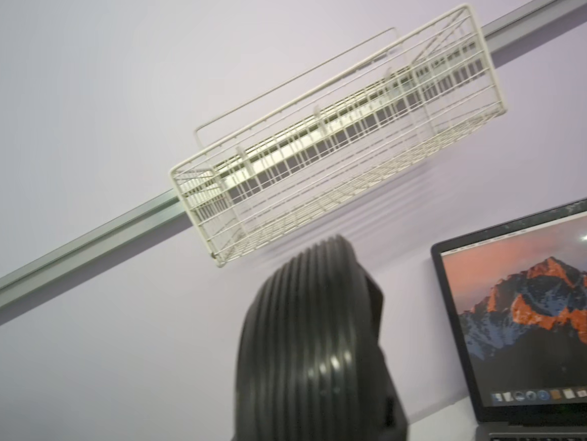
From the viewpoint of this photo, the spot at (338, 210) is 0.447 m away.
By my estimate, the spot at (37, 417) is 0.482 m from the camera.
Going straight from the spot at (416, 316) to the spot at (37, 417) covers 0.548 m.
The z-distance from the camera to the spot at (416, 316) is 0.455 m.
The depth of the spot at (288, 138) is 0.410 m.
By my estimate, the spot at (546, 9) is 0.402 m from the camera.
Relative to the camera, the spot at (56, 82) sits at a depth of 0.439 m.
The z-distance from the camera to the spot at (20, 147) is 0.448 m.
